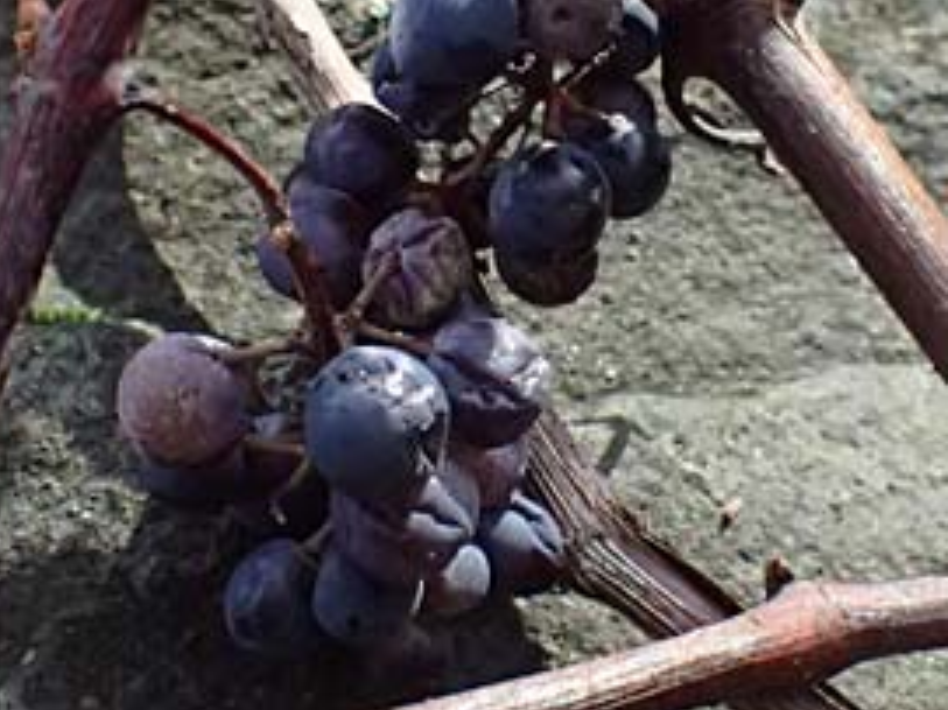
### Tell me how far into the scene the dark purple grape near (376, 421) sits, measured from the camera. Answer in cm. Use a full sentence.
The range from the camera to the dark purple grape near (376, 421) is 39.3cm.

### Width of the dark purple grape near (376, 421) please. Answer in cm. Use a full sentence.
A gripper closing on the dark purple grape near (376, 421) needs an opening of about 1.3cm.

